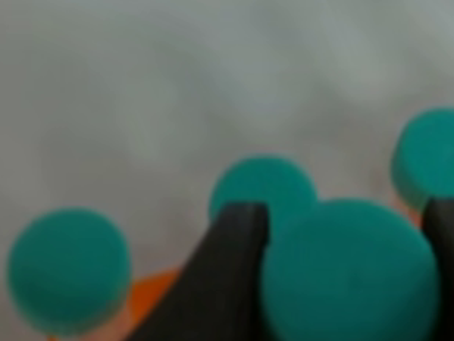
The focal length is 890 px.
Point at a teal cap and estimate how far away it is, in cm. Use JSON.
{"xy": [68, 260], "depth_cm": 14.5}
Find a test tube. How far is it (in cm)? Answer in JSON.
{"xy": [447, 155], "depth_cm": 17.7}
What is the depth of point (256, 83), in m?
0.310
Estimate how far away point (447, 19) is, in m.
0.338
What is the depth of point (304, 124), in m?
0.304
